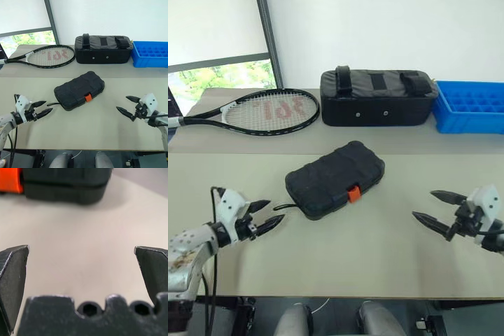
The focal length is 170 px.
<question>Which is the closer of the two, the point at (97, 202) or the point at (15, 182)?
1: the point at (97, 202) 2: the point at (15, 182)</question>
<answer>2</answer>
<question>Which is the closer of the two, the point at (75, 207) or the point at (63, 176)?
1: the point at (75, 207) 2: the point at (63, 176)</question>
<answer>2</answer>
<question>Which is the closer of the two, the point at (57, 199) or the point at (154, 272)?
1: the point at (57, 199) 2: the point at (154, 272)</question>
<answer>2</answer>
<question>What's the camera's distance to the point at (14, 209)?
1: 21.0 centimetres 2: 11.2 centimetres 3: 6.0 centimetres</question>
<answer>1</answer>
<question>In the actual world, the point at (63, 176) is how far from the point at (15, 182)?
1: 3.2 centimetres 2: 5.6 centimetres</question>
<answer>2</answer>
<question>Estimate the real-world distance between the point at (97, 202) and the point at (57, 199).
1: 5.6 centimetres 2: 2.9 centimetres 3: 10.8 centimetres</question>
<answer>1</answer>
